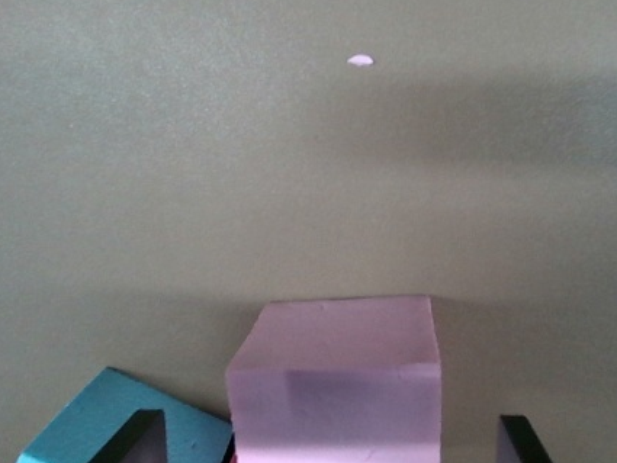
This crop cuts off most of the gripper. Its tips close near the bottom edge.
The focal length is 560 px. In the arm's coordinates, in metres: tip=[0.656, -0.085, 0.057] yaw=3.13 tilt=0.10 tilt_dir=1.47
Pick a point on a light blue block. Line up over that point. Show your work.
Light blue block: at (90, 420)
Where the gripper would land: (333, 437)
Error right in the picture ≈ -0.088 m
Error up in the picture ≈ -0.009 m (measured in the arm's xy plane; from this camera angle, the point appears above the landing spot)
Picture right, in the arm's axes = (cos(yaw), sin(yaw)) = (cos(3.13), sin(3.13)) = (-1.000, 0.012)
Picture up, in the arm's axes = (-sin(yaw), cos(yaw)) = (-0.012, -1.000)
Move = error right × picture right + error up × picture up = -0.088 × (-1.000, 0.012) + (-0.009) × (-0.012, -1.000) = (0.088, 0.008) m
New position = tip + move = (0.656, -0.085) + (0.088, 0.008) = (0.744, -0.077) m
Length of the move = √(0.088² + 0.008²) = 0.088 m
Already lined up (within 0.02 m)? 0.088 ≥ 0.02, so no
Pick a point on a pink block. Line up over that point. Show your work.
Pink block: at (331, 378)
Where the gripper would land: (333, 437)
Error right in the picture ≈ 0.001 m
Error up in the picture ≈ 0.020 m
Picture right, in the arm's axes = (cos(yaw), sin(yaw)) = (cos(3.13), sin(3.13)) = (-1.000, 0.012)
Picture up, in the arm's axes = (-sin(yaw), cos(yaw)) = (-0.012, -1.000)
Move = error right × picture right + error up × picture up = 0.001 × (-1.000, 0.012) + 0.020 × (-0.012, -1.000) = (-0.001, -0.020) m
New position = tip + move = (0.656, -0.085) + (-0.001, -0.020) = (0.655, -0.105) m
Length of the move = √((-0.001)² + (-0.020)²) = 0.02002 m
Already lined up (within 0.02 m)? 0.02002 ≥ 0.02, so no
